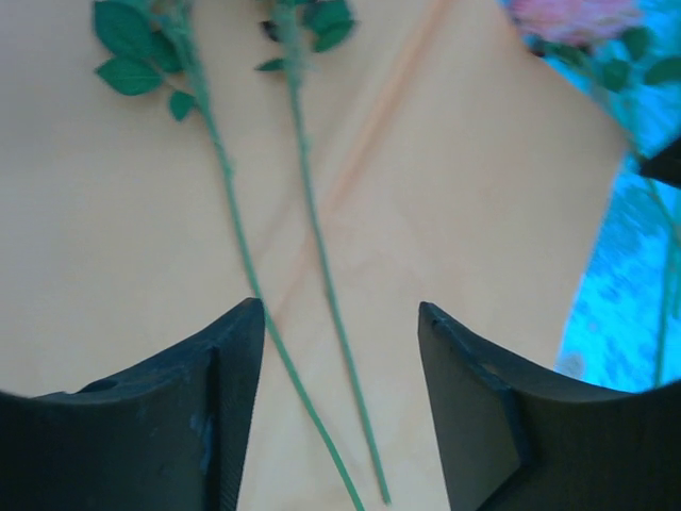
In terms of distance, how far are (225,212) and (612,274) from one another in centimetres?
41.5

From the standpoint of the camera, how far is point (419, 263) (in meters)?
0.38

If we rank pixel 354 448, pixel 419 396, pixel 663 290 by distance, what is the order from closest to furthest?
1. pixel 354 448
2. pixel 419 396
3. pixel 663 290

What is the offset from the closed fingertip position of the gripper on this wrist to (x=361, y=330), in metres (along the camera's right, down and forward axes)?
(0.020, 0.044, 0.203)

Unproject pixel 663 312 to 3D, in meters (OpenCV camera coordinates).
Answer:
(0.379, 0.065, 0.477)

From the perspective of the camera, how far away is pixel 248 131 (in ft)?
1.09

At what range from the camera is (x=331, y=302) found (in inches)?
13.55

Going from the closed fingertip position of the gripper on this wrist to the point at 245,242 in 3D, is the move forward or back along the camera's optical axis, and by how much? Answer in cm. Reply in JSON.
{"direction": "forward", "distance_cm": 17.6}

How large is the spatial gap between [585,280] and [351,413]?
29.1 centimetres

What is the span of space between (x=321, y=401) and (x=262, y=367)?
0.06 metres

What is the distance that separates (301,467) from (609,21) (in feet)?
1.64

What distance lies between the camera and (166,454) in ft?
0.23

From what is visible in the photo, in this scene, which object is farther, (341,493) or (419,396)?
(419,396)

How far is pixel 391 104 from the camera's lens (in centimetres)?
37.6

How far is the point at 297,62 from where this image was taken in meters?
0.35

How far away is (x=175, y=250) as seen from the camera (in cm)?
30.9

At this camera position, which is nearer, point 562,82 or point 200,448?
point 200,448

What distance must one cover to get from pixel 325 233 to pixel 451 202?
0.424 ft

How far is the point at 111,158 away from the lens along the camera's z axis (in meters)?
0.30

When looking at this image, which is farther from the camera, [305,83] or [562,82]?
[562,82]

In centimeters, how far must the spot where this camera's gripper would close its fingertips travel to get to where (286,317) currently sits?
19.0

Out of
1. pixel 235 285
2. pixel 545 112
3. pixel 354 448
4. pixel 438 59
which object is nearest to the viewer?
pixel 235 285

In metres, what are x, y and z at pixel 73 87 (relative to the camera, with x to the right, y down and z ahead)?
(-0.187, -0.120, 0.294)

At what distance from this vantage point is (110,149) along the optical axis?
0.980ft

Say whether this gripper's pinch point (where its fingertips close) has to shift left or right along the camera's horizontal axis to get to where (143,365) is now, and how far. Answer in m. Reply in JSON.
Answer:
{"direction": "left", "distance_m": 0.043}

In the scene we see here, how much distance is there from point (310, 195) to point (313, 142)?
0.150 feet

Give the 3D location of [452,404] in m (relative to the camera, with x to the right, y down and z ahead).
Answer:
(0.028, 0.036, 0.101)
